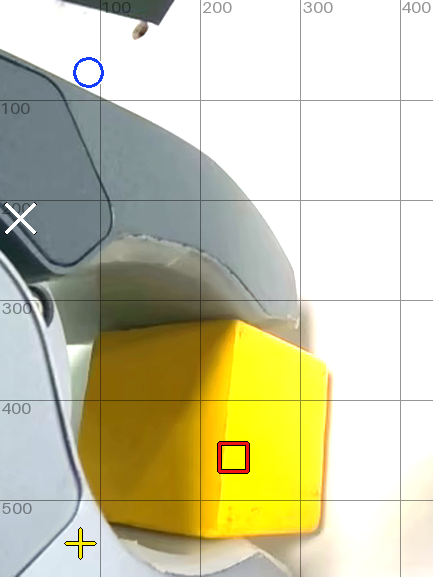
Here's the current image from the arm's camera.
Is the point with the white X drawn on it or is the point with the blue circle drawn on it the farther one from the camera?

The point with the blue circle drawn on it.

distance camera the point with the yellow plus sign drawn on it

6.1 centimeters.

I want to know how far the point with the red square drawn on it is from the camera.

10.0 centimeters.

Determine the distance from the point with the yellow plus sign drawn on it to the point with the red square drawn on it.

4.4 centimeters.

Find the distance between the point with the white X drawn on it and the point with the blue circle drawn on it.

20.6 centimeters.

